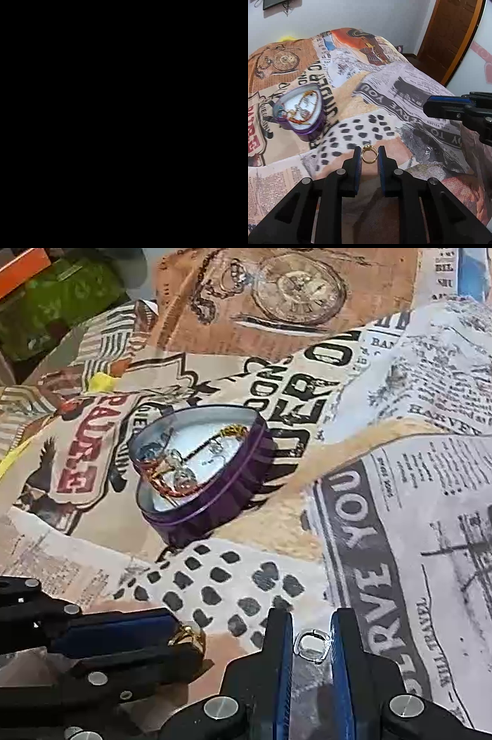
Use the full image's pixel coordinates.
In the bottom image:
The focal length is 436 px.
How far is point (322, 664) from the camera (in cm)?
16.7
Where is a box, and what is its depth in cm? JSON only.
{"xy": [205, 467], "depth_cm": 27.8}
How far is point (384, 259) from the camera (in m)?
0.582
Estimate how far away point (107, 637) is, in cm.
16.7
